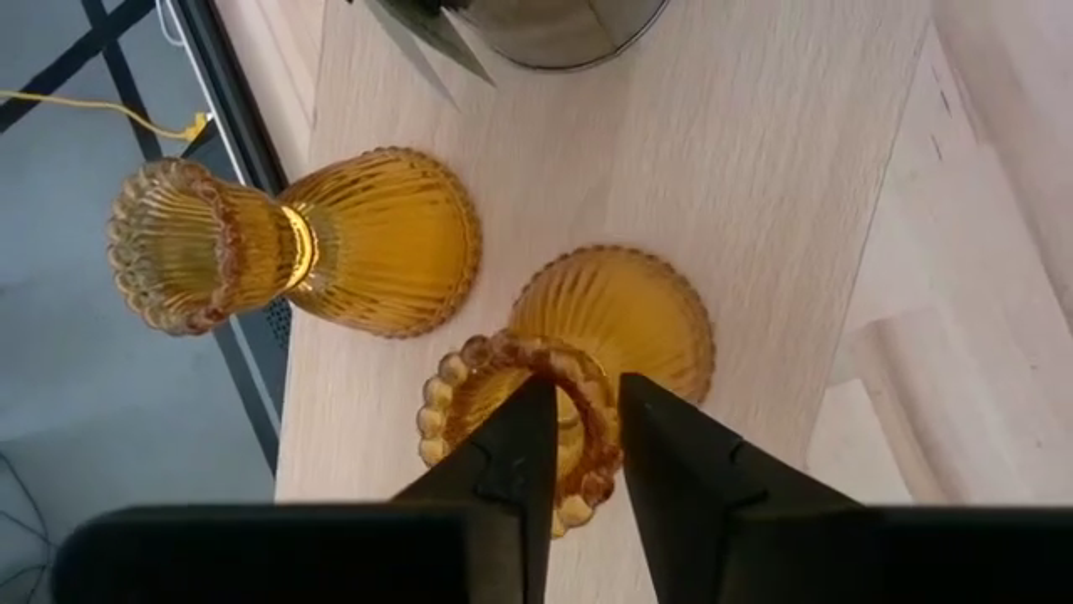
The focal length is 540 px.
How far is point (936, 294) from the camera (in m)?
0.28
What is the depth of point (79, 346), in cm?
168.1
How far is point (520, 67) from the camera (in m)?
0.18
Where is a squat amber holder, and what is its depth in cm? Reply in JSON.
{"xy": [362, 245], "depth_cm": 16.5}
